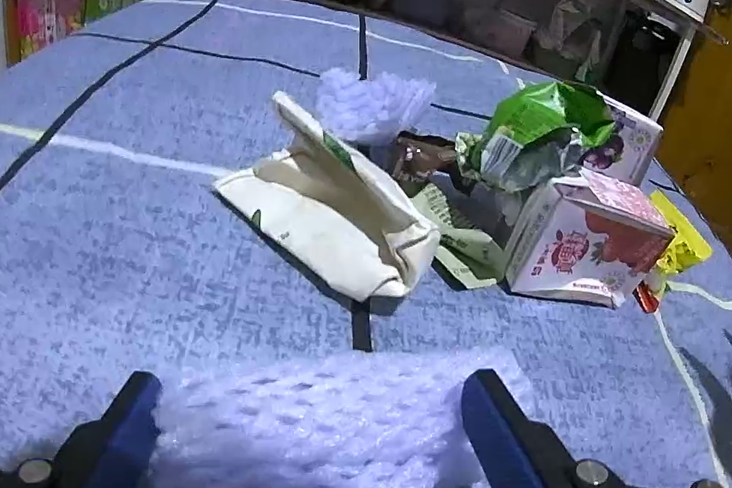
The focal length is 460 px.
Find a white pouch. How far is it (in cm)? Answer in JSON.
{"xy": [318, 200], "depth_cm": 17.6}
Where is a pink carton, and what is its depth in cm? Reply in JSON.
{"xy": [589, 237], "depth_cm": 16.3}
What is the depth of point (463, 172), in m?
0.192
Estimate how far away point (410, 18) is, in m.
1.110
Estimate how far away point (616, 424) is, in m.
0.138
